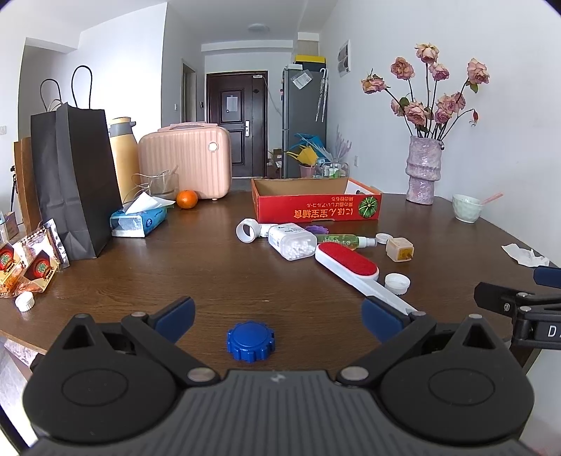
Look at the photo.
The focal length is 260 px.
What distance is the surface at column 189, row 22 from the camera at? approximately 277 cm
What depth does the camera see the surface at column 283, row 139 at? approximately 329 cm
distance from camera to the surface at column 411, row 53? approximately 106 cm
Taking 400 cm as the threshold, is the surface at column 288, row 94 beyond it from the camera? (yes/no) no
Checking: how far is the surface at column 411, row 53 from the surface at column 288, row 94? approximately 219 cm
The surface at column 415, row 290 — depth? approximately 37 cm
